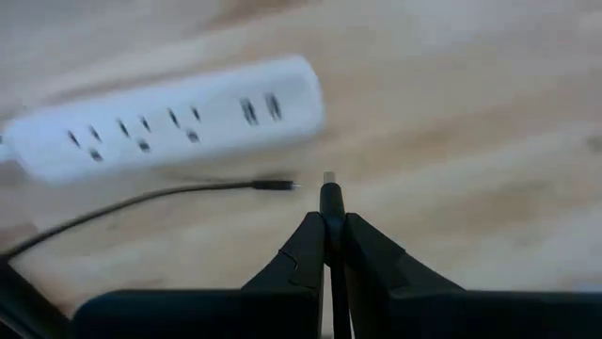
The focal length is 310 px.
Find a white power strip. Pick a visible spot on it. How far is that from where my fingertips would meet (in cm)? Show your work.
Where the fingertips would meet: pixel (331, 225), depth ≈ 11.0 cm
White power strip: pixel (249, 107), depth ≈ 17.4 cm
Forward = object depth − fingertip depth = 17.4 − 11.0 = 6.4 cm
Right of the fingertips ≈ -4.1 cm
Down from the fingertips ≈ -5.6 cm
Total distance = √(forward² + right² + down²) = √(6.4² + (-4.1)² + (-5.6)²) = 9.4 cm
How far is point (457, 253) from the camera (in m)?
0.291
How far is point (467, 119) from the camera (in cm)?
21.8
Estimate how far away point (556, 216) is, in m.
0.274
